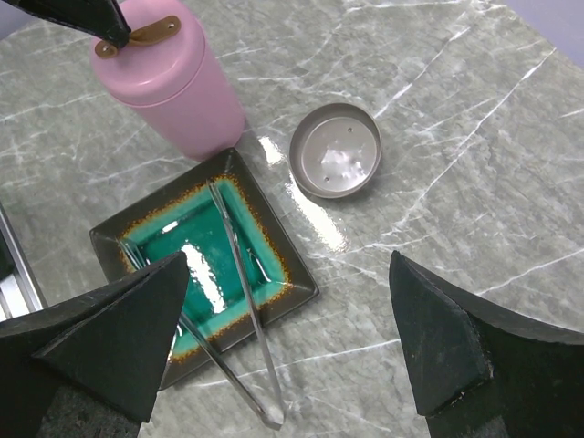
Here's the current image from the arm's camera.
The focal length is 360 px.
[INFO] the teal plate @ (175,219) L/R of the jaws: left
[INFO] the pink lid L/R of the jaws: left
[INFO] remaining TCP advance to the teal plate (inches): 7.7
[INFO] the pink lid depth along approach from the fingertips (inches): 8.3
